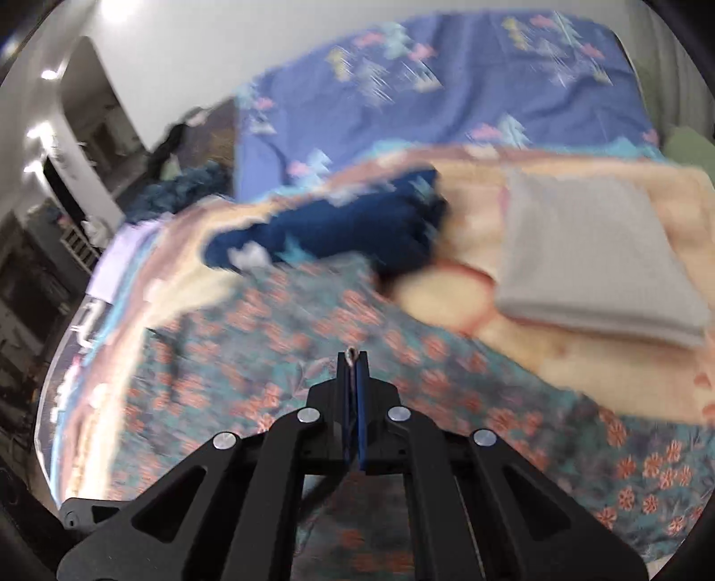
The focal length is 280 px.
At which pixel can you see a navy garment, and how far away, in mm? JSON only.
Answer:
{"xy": [330, 233], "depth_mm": 275}

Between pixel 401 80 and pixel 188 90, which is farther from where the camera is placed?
pixel 188 90

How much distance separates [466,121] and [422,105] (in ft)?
0.462

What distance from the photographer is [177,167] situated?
3.508 ft

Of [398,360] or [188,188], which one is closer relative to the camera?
[398,360]

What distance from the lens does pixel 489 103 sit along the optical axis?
0.582 metres

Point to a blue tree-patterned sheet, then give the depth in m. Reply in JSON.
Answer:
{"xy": [424, 89], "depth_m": 0.636}

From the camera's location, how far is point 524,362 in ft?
0.549

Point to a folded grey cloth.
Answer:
(590, 259)

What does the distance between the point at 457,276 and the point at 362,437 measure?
21.5 centimetres

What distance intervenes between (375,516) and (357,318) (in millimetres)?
173

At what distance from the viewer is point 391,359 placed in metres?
0.213

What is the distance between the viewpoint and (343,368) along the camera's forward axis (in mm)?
114

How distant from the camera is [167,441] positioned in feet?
0.720

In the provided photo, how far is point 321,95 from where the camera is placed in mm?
747

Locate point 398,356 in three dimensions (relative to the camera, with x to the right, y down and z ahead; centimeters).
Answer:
(3.7, 5.6, 21.1)

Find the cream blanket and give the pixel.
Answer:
[625, 375]

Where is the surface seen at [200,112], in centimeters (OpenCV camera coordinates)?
(-70.1, -80.4, 91.0)

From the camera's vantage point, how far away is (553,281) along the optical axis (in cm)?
15.9

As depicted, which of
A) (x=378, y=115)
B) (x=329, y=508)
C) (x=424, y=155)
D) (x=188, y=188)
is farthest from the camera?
(x=188, y=188)

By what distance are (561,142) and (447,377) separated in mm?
778
